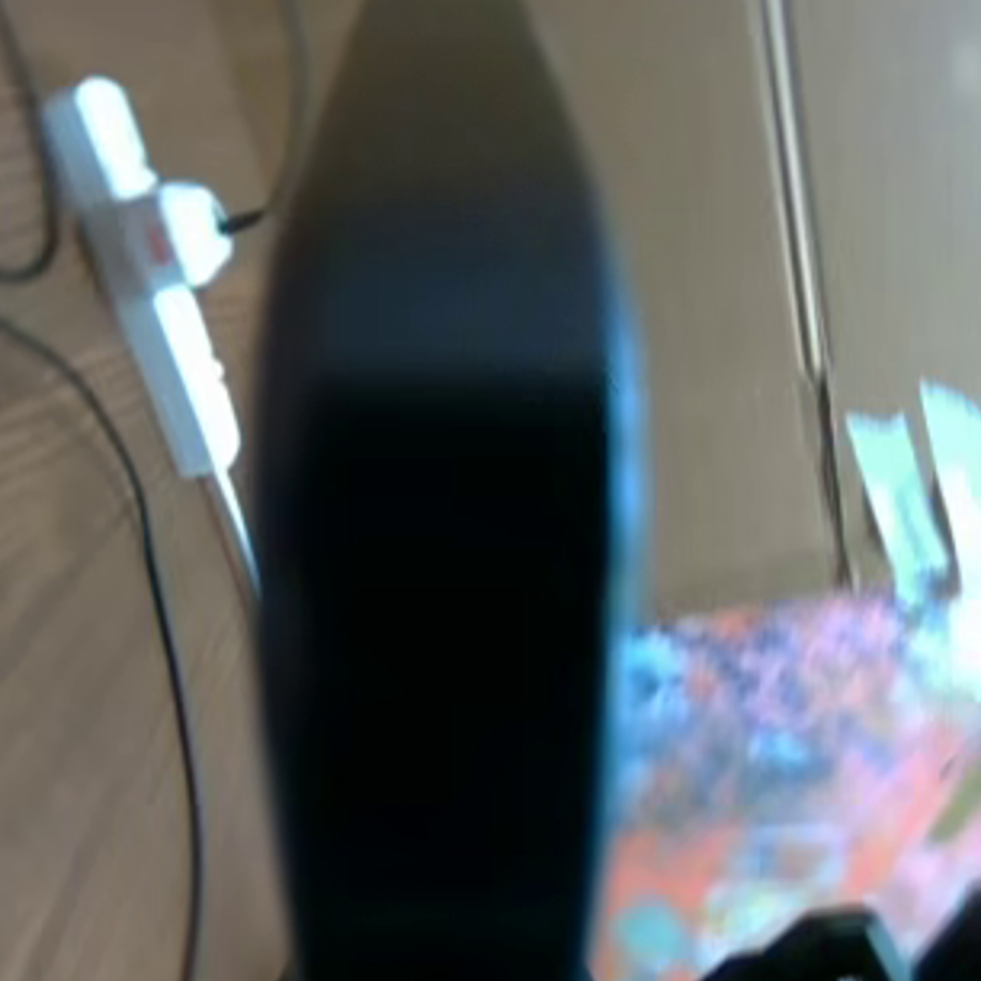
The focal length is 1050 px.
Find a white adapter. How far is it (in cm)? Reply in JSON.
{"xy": [155, 238], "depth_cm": 51.6}
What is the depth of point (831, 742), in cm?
111.5
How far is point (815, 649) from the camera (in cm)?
107.1
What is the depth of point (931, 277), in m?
0.916
